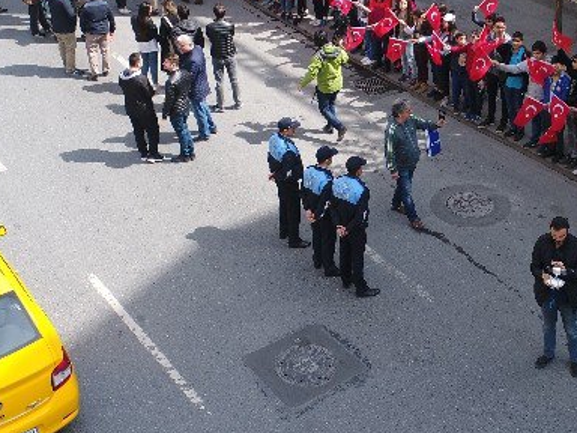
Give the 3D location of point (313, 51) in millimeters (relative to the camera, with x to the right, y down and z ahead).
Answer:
(455, -3000, 18241)

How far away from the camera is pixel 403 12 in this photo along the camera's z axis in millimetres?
16183

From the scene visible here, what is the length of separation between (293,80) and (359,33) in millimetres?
1419

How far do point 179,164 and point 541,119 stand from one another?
5244 mm

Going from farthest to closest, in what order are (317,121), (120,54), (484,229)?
1. (120,54)
2. (317,121)
3. (484,229)

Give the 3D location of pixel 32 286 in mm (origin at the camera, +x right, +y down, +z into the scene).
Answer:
(-2953, 793, 12220)

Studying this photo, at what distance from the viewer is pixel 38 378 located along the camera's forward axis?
9.35 metres

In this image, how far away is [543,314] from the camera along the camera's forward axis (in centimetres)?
1004

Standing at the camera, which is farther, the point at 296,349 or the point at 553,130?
the point at 553,130

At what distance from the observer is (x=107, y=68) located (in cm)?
1770

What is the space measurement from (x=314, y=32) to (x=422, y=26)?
3542 mm

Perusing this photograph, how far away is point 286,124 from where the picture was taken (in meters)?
11.8

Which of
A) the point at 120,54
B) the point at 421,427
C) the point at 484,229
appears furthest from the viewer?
the point at 120,54

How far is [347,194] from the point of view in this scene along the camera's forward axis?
1090 centimetres

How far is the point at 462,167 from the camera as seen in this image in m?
14.1

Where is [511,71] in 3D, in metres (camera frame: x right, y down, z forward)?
(3.17, -2.06, 13.99)

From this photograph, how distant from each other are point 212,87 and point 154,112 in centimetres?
270

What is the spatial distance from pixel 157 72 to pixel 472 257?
7.11 metres

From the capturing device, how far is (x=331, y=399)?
33.1 feet

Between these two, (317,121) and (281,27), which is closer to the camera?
(317,121)

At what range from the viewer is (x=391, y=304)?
1139 cm

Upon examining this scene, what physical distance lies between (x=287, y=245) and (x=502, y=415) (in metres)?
3.92
